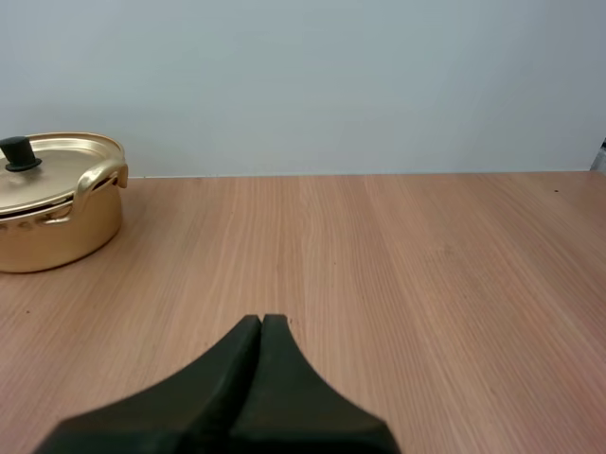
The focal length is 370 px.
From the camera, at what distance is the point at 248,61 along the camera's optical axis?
0.405m

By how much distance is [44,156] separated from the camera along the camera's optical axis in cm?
35.2

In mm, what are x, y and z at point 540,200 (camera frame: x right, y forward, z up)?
(281, 435, 37)

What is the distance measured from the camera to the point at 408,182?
1.548ft

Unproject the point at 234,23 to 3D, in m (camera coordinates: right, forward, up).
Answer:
(-0.075, 0.383, 0.219)

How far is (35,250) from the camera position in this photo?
0.309 meters

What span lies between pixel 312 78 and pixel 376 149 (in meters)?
0.120

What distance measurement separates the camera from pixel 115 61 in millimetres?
398

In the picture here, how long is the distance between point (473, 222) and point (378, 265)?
135 mm

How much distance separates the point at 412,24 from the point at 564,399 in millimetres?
370

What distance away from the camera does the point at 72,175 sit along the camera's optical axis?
32.6 cm

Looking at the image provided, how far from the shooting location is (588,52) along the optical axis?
417 millimetres

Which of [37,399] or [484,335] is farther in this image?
[484,335]

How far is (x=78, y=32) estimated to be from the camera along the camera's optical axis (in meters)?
0.381

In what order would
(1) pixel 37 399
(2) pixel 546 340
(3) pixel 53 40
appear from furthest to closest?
1. (3) pixel 53 40
2. (2) pixel 546 340
3. (1) pixel 37 399

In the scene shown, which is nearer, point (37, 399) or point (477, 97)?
point (37, 399)

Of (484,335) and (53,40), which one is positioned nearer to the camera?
(484,335)

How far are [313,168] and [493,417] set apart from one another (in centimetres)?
34.3

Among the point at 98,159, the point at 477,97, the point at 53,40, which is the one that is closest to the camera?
the point at 98,159

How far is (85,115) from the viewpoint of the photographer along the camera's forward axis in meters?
0.432

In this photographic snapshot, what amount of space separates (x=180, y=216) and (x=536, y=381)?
355 millimetres

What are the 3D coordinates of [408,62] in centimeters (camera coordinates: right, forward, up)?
(11.7, 41.3, 19.1)

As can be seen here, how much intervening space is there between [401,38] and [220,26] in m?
0.196
